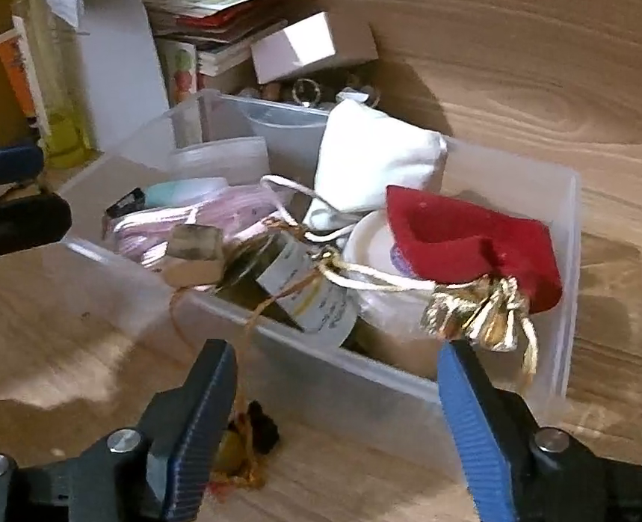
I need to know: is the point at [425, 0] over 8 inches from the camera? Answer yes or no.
Yes
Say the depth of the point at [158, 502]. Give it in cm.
It's 6.6 centimeters away.
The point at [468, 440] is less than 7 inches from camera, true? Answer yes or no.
Yes
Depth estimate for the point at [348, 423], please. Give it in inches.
Roughly 7.3 inches.
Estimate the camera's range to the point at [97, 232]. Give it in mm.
249 millimeters or so.
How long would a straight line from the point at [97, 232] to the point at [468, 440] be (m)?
Straight line: 0.234 meters.
